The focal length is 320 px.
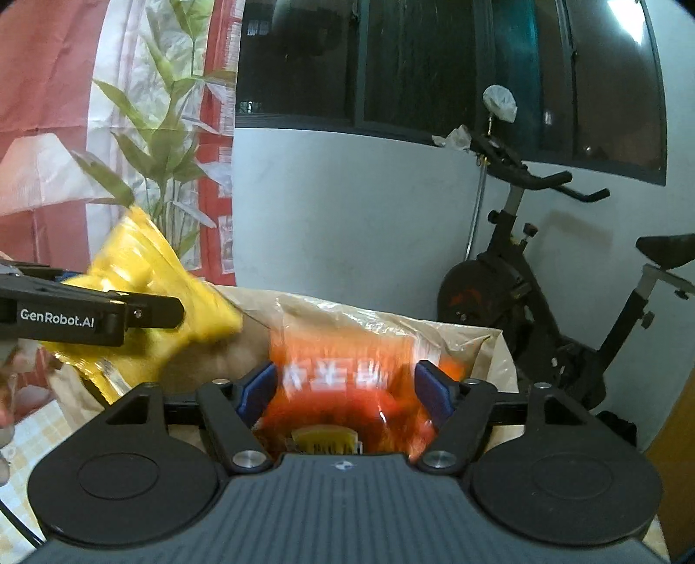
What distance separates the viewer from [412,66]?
4.107ft

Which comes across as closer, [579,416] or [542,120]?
[579,416]

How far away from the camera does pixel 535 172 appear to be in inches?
45.46

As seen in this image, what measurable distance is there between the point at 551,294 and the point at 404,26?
141.5cm

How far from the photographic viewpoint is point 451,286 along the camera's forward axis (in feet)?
4.388

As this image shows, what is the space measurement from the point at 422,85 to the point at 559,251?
0.981m

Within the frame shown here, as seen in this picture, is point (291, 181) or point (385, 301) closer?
point (291, 181)

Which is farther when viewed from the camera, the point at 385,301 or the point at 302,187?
the point at 385,301

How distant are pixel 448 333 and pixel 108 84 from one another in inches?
25.28

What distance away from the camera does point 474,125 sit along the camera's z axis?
1437mm

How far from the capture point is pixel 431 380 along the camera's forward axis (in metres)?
0.104

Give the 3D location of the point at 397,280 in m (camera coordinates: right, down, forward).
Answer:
(0.229, -0.027, 1.379)

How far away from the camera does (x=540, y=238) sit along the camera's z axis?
46.51 inches

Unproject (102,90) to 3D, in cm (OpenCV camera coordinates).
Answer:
(-41.8, -34.0, 36.1)

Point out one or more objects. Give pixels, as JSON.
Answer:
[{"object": "blurred orange snack bag", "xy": [343, 386]}]

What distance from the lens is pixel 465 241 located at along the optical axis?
1484 millimetres

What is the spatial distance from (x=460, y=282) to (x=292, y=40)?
122.7 cm

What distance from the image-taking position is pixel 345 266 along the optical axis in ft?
4.134
